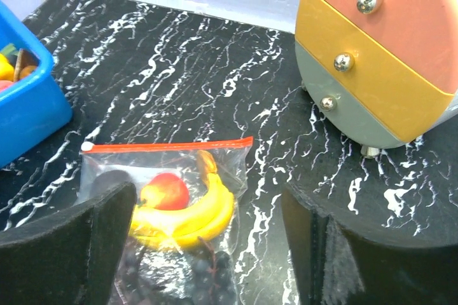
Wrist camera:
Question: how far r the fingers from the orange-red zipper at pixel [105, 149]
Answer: approx. 0.355 m

